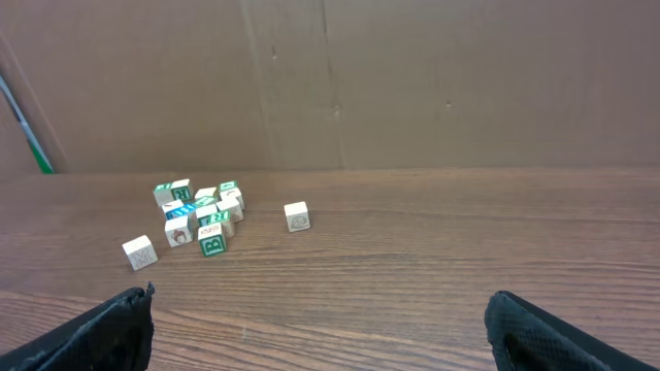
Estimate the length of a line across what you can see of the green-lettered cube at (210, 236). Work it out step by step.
Actual span ≈ 3.9 cm
Endpoints: (208, 226), (216, 254)
Apparent span = √((216 - 208)² + (254 - 226)²) = 29 px
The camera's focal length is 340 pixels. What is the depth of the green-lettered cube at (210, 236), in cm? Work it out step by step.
Distance = focal length × actual span / apparent span = 340 × 3.9 / 29 = 45.7 cm
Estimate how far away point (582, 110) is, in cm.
50.8
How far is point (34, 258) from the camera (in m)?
0.497
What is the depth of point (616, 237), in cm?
37.4
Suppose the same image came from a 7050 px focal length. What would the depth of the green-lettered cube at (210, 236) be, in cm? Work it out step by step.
Distance = focal length × actual span / apparent span = 7050 × 3.9 / 29 = 948.1 cm
